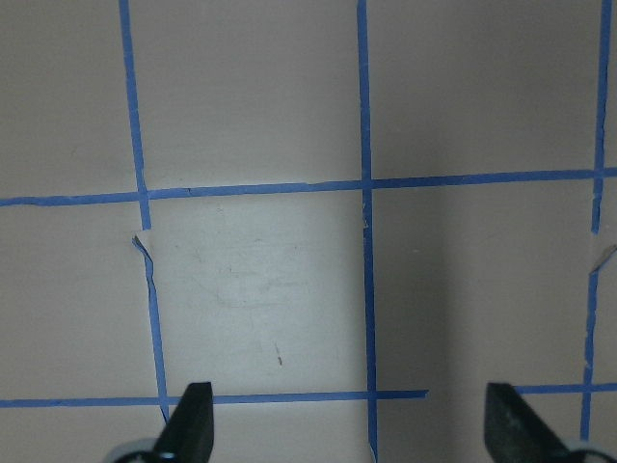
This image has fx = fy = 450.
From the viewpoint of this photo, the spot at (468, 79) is 452 millimetres away.
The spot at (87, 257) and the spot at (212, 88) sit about 231 millimetres from each other.
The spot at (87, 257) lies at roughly 492 millimetres from the camera.
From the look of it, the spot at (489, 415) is 143 millimetres from the camera.
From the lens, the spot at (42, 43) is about 457 millimetres away.
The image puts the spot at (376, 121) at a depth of 460 millimetres.
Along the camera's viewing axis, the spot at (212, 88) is 460 millimetres out.
